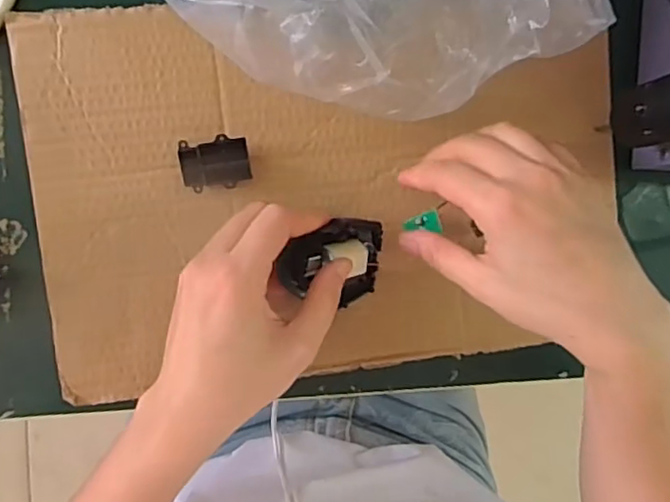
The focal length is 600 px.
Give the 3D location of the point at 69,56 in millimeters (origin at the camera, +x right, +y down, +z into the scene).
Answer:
(-144, -105, 329)

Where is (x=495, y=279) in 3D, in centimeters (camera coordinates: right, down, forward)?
(7.9, 1.4, 29.4)

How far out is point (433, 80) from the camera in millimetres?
314

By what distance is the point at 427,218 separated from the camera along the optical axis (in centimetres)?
35.2

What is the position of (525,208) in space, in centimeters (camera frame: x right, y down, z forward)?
(8.7, -1.9, 27.6)

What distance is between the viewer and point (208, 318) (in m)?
0.28

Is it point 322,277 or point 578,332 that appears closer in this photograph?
point 578,332

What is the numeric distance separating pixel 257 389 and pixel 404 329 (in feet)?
0.36

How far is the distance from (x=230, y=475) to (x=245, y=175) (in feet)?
0.66

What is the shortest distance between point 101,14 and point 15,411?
0.23 m

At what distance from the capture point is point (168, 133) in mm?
340

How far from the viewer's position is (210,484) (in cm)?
38.7

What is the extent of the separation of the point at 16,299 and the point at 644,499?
0.36 m

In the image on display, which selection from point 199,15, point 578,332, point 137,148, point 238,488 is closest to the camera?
point 578,332

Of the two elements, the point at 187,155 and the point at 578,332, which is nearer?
the point at 578,332

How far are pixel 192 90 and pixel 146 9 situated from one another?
0.160 feet

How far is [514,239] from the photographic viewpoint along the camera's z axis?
0.920 feet

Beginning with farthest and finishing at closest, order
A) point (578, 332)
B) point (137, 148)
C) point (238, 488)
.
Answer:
point (238, 488) > point (137, 148) > point (578, 332)

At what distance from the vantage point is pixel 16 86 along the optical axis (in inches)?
12.83

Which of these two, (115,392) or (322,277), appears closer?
(322,277)

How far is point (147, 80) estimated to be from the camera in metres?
0.34

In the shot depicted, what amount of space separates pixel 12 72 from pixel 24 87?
10 millimetres

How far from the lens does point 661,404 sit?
0.29m
